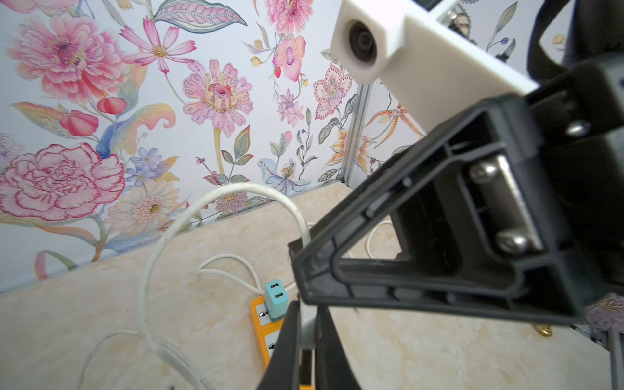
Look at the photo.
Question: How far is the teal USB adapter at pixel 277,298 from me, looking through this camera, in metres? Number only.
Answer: 0.333

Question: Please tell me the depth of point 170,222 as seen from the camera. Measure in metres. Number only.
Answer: 0.525

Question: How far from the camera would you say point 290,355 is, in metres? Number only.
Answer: 0.066

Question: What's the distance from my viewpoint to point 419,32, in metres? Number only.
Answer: 0.083

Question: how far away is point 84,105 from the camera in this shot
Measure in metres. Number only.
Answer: 0.351

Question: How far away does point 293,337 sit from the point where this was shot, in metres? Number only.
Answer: 0.073

